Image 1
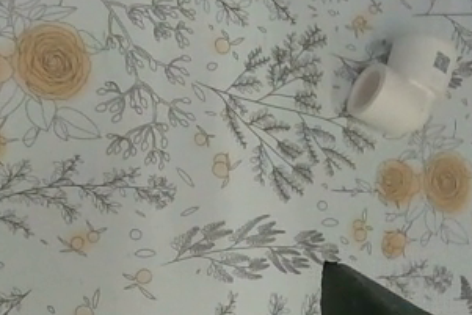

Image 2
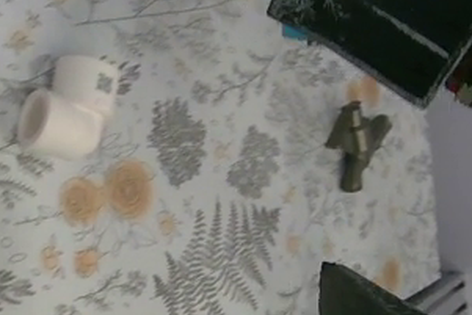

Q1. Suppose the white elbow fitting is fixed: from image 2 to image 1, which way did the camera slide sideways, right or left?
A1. left

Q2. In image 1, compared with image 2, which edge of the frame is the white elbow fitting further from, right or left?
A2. left

